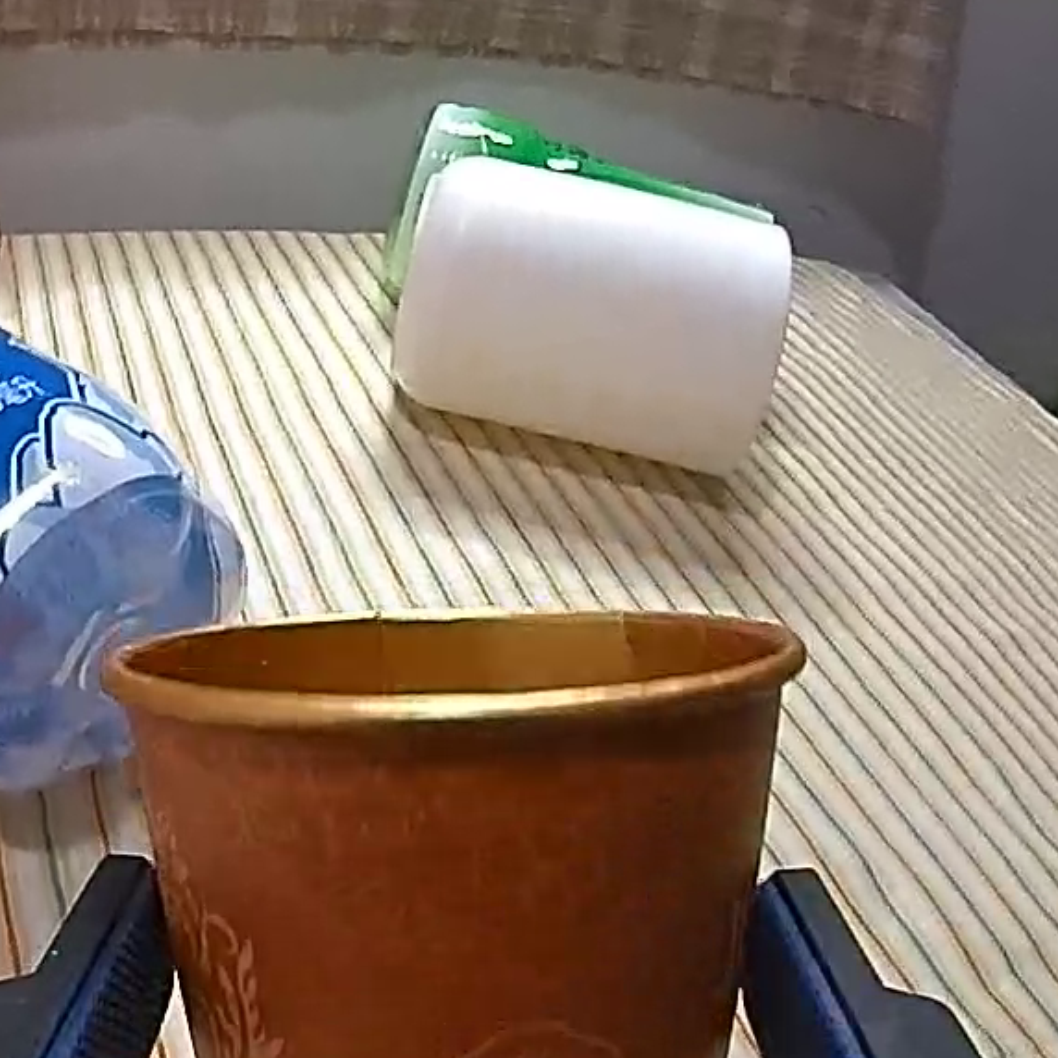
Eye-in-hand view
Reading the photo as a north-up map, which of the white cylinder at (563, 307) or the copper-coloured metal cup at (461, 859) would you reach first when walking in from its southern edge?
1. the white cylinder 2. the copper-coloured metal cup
2. the copper-coloured metal cup

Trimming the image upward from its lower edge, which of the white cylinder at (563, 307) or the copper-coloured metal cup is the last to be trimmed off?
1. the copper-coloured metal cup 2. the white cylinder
2. the white cylinder

